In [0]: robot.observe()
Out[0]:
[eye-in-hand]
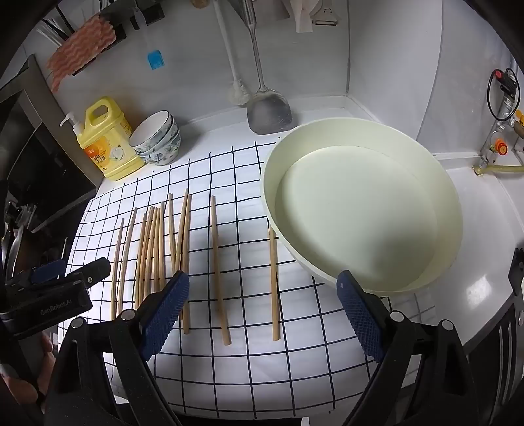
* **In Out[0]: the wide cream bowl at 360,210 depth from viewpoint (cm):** 26.2
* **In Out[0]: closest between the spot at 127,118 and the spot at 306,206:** spot at 306,206
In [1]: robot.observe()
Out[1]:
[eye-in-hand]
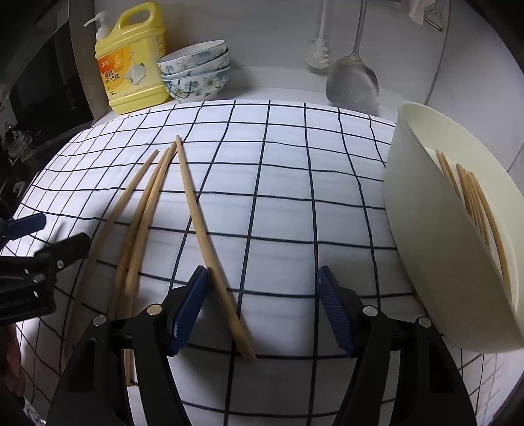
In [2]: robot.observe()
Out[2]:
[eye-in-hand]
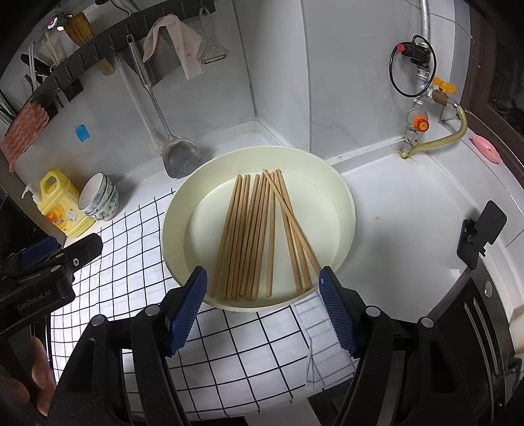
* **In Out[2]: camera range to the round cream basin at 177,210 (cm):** 32.6
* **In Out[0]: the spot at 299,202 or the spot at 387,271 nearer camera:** spot at 387,271
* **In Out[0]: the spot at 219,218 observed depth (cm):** 32.0
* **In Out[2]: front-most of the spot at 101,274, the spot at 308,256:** spot at 308,256
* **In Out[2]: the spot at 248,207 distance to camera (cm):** 35.5
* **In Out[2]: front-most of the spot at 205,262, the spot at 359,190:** spot at 205,262
